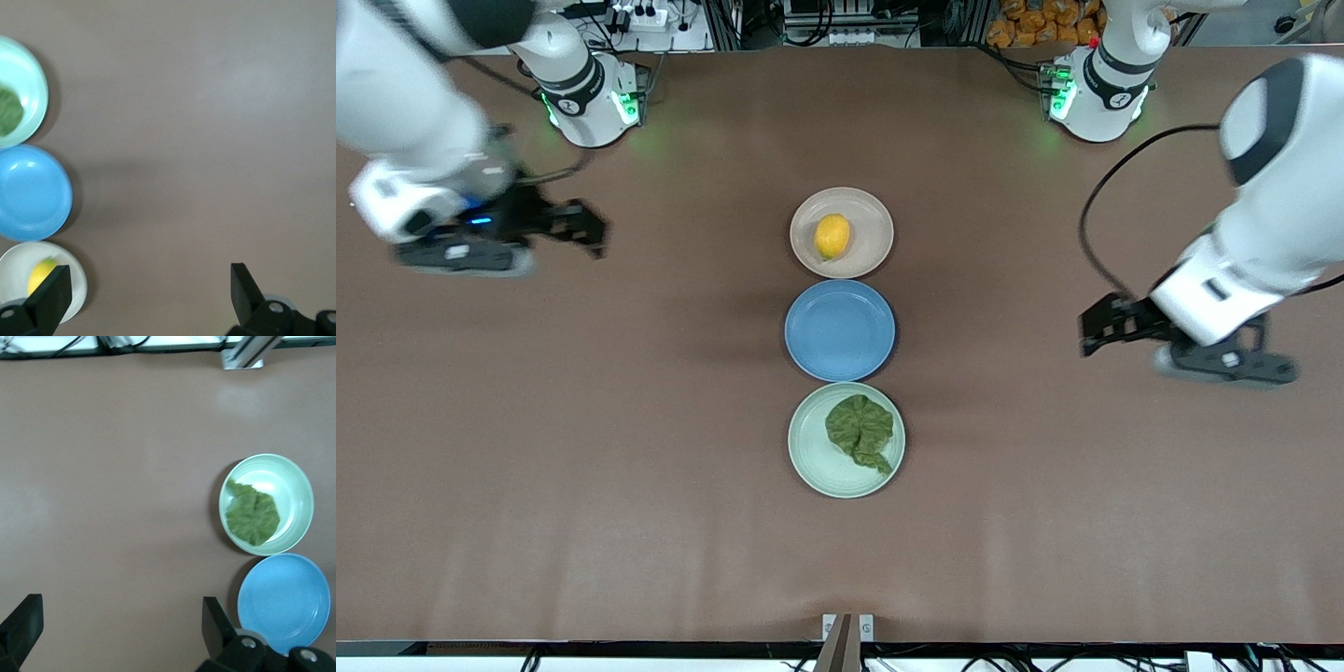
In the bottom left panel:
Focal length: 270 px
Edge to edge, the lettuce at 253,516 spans 10.8 centimetres.
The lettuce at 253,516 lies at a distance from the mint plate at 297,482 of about 11.6 centimetres.
